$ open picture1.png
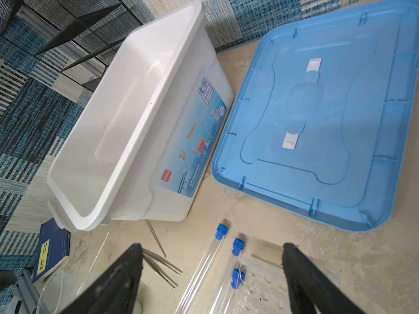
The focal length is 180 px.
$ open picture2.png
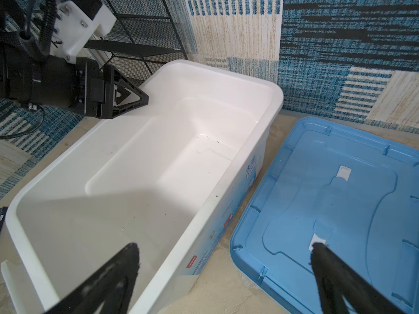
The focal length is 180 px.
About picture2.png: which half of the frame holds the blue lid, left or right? Right
